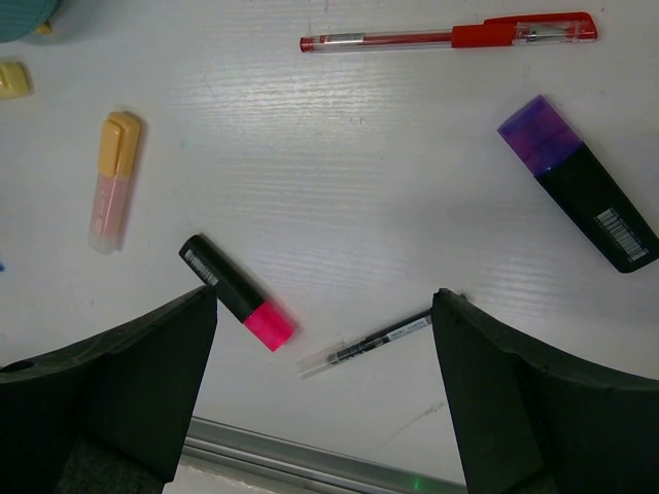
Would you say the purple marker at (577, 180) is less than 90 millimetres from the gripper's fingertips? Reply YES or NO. NO.
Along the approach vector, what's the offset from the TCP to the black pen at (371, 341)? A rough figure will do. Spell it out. Fifty-one millimetres.
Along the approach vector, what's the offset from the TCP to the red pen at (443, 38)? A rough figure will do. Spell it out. One hundred thirty-three millimetres.
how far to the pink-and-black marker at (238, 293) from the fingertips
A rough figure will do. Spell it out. One hundred sixty-four millimetres.
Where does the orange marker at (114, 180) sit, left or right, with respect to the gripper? Left.
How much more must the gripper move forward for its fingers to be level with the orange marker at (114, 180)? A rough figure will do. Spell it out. One hundred forty-five millimetres.
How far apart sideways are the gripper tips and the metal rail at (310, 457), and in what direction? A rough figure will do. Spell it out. Left by nineteen millimetres.
